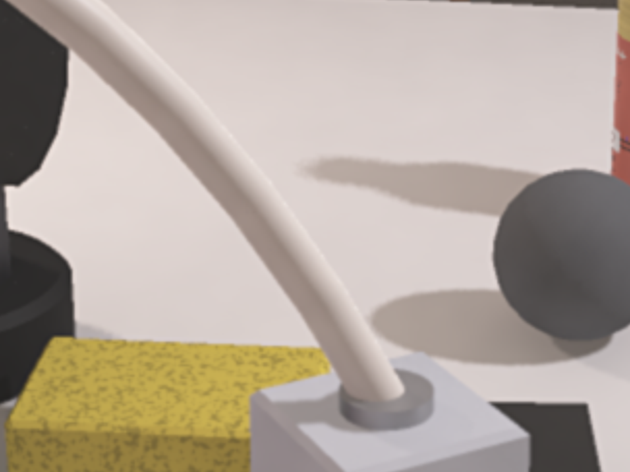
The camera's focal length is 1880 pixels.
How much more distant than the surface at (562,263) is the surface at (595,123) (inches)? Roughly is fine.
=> 11 inches
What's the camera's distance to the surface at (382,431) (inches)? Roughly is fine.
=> 18 inches
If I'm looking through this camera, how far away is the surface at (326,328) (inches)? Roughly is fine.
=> 18 inches
